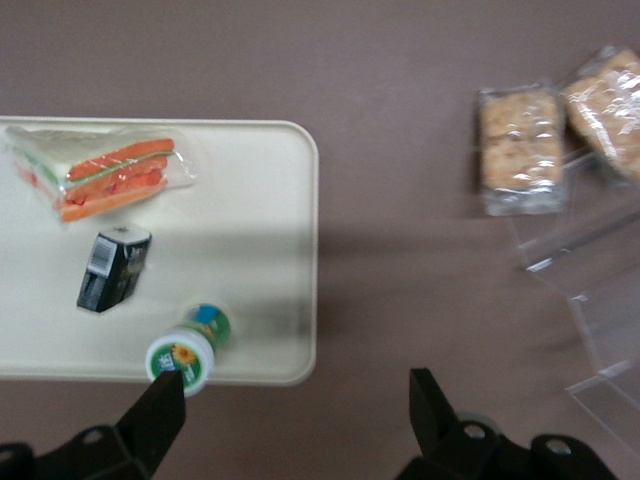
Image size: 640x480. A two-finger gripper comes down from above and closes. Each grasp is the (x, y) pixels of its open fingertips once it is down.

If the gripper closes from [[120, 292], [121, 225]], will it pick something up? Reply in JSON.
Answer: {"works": false, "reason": "finger_hits_object"}

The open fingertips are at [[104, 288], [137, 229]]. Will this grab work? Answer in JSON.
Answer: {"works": false, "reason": "finger_hits_object"}

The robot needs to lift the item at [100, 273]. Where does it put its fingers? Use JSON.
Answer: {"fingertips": [[87, 254], [149, 280]]}

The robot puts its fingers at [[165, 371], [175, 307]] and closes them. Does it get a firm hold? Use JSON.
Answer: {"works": true}

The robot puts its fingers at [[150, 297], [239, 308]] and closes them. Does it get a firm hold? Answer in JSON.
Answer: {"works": false, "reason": "misses"}

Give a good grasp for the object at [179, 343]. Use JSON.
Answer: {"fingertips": [[151, 334], [229, 357]]}

